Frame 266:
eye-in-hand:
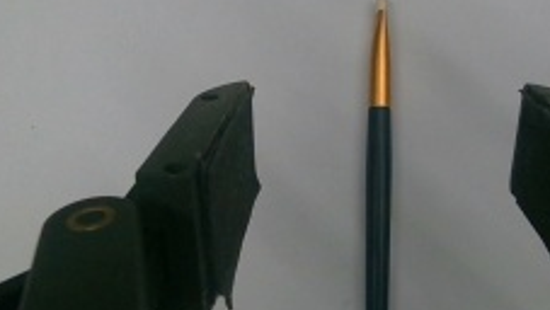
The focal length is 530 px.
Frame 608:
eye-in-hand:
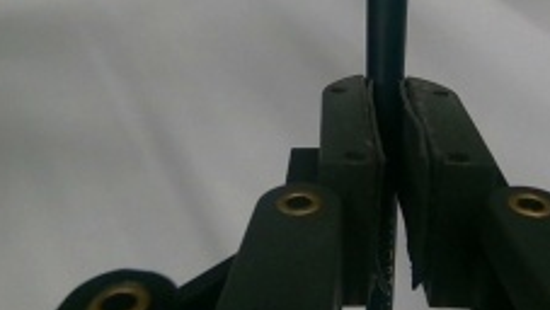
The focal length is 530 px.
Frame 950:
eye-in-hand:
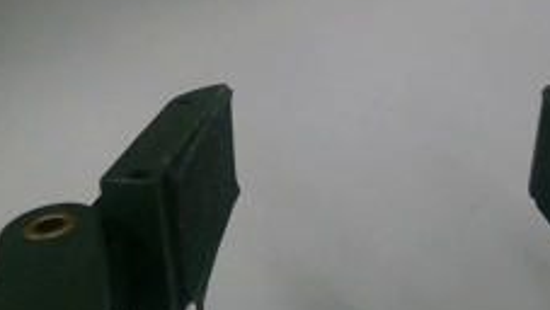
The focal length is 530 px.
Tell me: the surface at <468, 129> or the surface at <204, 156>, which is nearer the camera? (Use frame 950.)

The surface at <204, 156>

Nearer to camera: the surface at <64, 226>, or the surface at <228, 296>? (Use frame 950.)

The surface at <64, 226>

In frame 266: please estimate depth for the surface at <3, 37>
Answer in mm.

194 millimetres

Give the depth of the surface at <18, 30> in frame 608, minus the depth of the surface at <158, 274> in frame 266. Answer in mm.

212 millimetres

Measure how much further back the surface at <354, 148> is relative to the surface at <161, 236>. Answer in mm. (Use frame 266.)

96 millimetres

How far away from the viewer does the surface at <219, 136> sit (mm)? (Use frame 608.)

225 millimetres

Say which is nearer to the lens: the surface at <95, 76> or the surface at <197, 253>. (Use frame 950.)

The surface at <197, 253>

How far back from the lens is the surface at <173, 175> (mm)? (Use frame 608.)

218 millimetres

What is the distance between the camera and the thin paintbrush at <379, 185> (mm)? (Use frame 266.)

163 millimetres

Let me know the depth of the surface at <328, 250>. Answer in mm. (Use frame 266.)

164 millimetres

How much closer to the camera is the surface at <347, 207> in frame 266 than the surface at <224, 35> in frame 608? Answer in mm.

92 millimetres

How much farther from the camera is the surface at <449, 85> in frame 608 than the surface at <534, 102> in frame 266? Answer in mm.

126 millimetres

